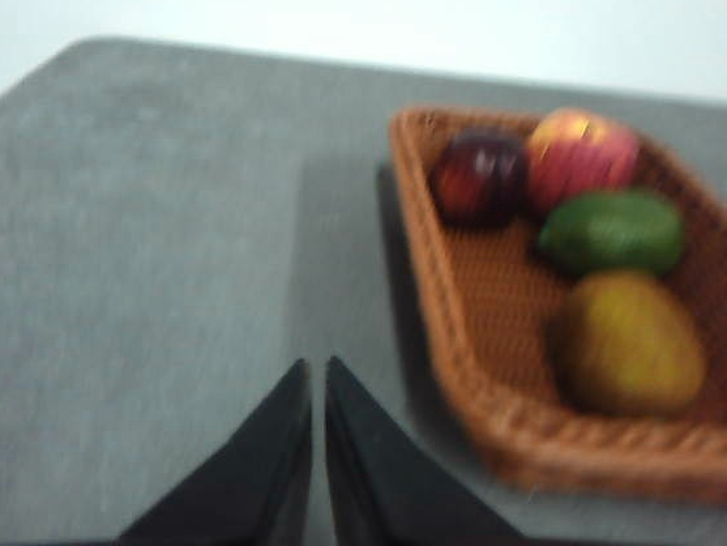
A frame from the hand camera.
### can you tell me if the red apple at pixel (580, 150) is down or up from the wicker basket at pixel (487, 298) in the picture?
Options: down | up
up

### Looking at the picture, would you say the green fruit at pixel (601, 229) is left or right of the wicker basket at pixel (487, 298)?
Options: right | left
right

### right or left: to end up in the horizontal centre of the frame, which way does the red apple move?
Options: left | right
left

